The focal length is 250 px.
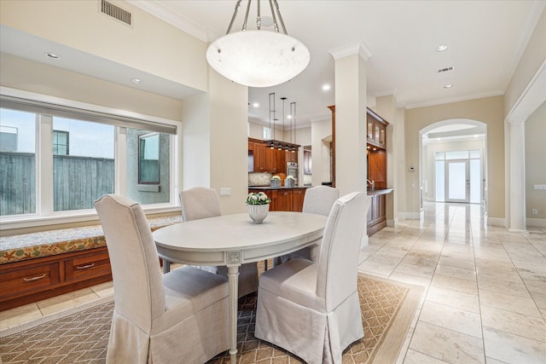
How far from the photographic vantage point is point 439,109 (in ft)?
21.6

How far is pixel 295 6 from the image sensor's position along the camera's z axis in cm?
292

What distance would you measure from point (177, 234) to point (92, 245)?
160 cm

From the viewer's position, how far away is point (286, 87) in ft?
18.1

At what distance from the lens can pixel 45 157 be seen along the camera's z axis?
2.93 metres

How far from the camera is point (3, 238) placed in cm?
251

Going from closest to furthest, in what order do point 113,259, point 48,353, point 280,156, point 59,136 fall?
point 113,259, point 48,353, point 59,136, point 280,156

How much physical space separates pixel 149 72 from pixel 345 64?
2823 mm

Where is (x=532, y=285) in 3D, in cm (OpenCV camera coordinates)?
(278, 110, 267)

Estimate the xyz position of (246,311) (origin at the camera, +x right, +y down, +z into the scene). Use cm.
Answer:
(-23, 112, 217)

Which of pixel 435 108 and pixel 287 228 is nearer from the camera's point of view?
pixel 287 228

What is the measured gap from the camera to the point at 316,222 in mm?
2131

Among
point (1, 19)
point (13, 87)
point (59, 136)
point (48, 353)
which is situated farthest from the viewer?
point (59, 136)

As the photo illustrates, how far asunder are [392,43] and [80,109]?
14.3ft

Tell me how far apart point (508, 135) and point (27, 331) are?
8058mm

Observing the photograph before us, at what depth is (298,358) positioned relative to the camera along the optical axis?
1604mm

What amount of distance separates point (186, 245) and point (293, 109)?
6.40 m

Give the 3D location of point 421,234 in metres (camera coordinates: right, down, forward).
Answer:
(3.02, 1.06, 5.10)

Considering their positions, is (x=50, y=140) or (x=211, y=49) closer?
(x=211, y=49)

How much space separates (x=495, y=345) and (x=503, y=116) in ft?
20.1

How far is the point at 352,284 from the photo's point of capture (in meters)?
1.72

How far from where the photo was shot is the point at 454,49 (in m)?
3.92
